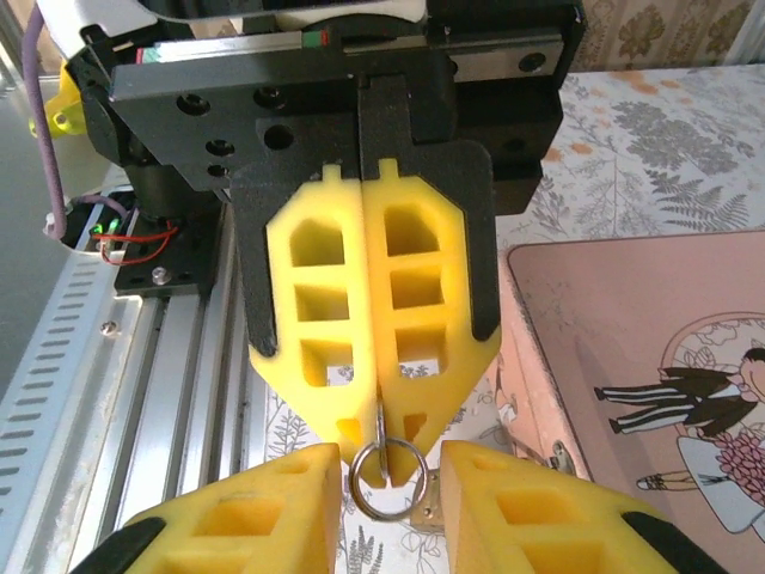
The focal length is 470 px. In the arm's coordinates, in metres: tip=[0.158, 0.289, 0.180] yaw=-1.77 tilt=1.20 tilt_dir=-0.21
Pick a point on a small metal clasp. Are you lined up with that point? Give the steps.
Small metal clasp: pixel (556, 453)
Spot straight below the gripper: (391, 464)
Error right in the picture ~ 0.072 m
Error up in the picture ~ 0.044 m
Picture right, in the arm's axes = (cos(yaw), sin(yaw)) = (cos(-1.77), sin(-1.77)) = (-0.198, -0.980)
Picture up, in the arm's axes = (-sin(yaw), cos(yaw)) = (0.980, -0.198)
Move = error right * picture right + error up * picture up = 0.072 * (-0.198, -0.980) + 0.044 * (0.980, -0.198) = (0.029, -0.079) m
New position = tip + move = (0.158, 0.289) + (0.029, -0.079) = (0.187, 0.210) m
Distance to move = sqrt(0.029**2 + (-0.079)**2) = 0.084 m
Lined up (within 0.02 m)? 0.084 >= 0.02, so no
